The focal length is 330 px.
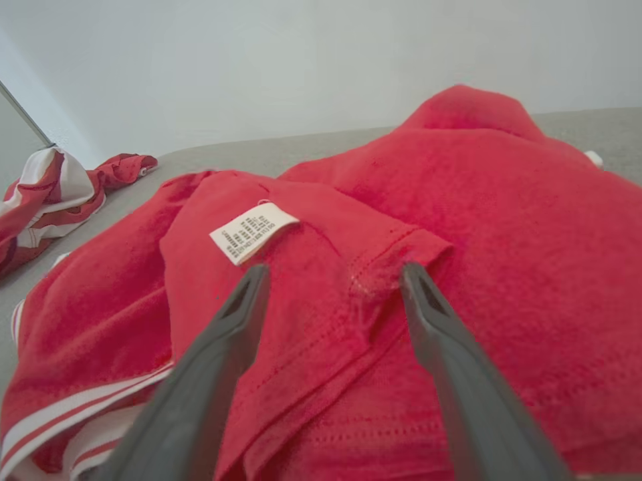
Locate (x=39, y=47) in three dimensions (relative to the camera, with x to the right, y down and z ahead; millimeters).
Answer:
(-661, -455, 823)

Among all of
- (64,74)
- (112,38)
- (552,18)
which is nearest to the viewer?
(552,18)

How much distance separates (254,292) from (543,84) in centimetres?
47.1

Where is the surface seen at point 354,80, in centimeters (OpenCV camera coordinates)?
(5.4, -24.3, 51.4)

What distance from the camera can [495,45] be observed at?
397 mm

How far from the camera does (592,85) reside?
0.37 meters

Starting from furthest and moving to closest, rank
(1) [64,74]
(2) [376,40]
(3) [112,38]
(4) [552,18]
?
(1) [64,74], (3) [112,38], (2) [376,40], (4) [552,18]

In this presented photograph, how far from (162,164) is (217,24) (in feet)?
0.86

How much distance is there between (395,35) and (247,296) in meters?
0.47

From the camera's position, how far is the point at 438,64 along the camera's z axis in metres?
0.44

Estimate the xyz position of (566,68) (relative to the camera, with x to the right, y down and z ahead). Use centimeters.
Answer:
(29.2, -20.6, 37.3)

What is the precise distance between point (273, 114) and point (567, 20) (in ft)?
1.49

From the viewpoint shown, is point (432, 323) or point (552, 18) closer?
point (432, 323)

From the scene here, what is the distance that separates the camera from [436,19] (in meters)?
0.41

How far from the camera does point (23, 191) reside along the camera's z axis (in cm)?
36.7

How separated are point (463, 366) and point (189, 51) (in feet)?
2.37

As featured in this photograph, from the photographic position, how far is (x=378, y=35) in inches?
18.04

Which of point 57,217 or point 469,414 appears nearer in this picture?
point 469,414

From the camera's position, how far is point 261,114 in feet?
2.10

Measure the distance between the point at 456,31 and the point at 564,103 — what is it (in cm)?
16.3

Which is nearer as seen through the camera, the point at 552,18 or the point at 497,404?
the point at 497,404

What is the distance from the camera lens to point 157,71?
27.44 inches

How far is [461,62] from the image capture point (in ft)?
1.40
